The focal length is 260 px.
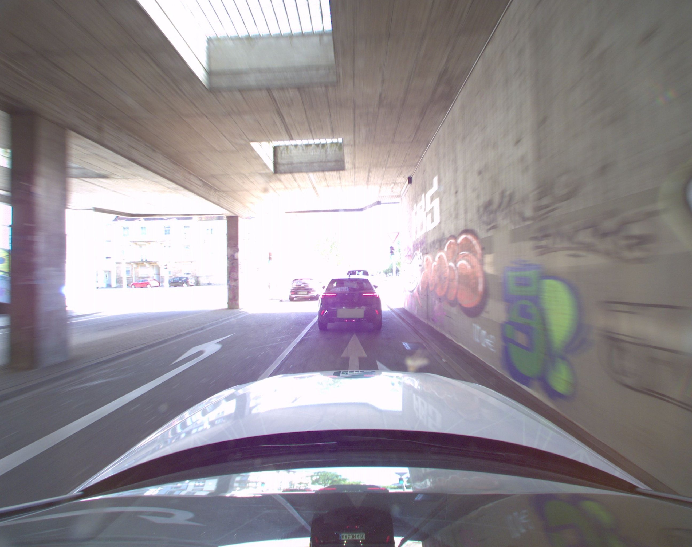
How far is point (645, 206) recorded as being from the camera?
1.84 metres

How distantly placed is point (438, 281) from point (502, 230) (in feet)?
9.59

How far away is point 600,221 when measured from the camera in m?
2.16

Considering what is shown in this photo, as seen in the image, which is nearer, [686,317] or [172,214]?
[686,317]

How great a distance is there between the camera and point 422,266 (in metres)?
7.83

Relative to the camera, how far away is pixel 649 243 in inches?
70.9

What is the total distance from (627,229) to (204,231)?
50.5 meters

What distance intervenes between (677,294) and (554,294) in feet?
3.35

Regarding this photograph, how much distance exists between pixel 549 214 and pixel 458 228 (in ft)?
7.99

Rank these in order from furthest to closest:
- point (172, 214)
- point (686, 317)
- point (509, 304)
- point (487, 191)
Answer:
point (172, 214) → point (487, 191) → point (509, 304) → point (686, 317)

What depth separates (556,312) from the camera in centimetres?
263

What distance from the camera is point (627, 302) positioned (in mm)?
1943

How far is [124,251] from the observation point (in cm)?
1373

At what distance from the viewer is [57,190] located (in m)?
4.37

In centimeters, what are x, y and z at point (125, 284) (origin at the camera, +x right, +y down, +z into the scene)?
(-1202, 67, 1378)

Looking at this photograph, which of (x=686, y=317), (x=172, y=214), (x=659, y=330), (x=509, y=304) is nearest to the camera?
(x=686, y=317)

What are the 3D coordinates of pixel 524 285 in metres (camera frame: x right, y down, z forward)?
(2.10, 0.16, 3.13)

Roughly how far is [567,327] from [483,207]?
2.23 metres

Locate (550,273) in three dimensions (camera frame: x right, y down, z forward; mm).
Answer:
(2106, 21, 2736)

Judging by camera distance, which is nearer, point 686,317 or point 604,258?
point 686,317

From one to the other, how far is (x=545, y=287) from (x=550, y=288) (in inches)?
3.3

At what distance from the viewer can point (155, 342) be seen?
226 inches

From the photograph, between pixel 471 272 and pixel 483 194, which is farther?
pixel 471 272
